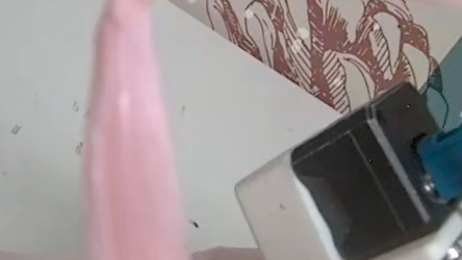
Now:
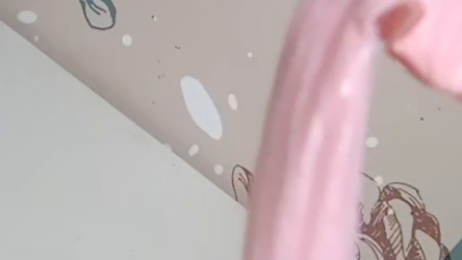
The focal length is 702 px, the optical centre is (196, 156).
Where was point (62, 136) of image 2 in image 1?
out of view
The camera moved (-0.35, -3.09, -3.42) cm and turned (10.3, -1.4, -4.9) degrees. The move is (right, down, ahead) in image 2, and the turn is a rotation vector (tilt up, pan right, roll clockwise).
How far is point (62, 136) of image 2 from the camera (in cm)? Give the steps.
In image 1: out of view, so can't triangulate
Depth ≈ 59.7 cm
